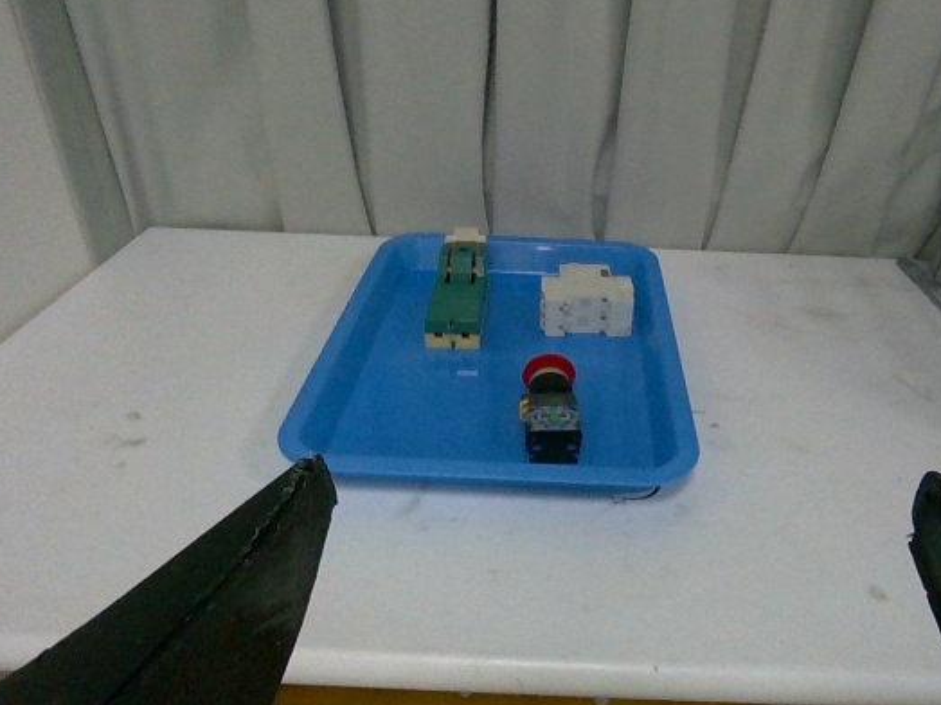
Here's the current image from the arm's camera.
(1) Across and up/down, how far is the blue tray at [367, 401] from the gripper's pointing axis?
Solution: The gripper should go 13.8 centimeters to the left and 24.7 centimeters down.
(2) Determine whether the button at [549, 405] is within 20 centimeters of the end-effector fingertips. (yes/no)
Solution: No
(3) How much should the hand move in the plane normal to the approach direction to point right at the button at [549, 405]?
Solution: In the tool frame, pointing the fingers straight at the button at [549, 405] calls for a shift of 0.6 centimeters to the left and 21.9 centimeters down.
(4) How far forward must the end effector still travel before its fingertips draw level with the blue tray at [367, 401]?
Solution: 34.4 centimeters ahead.
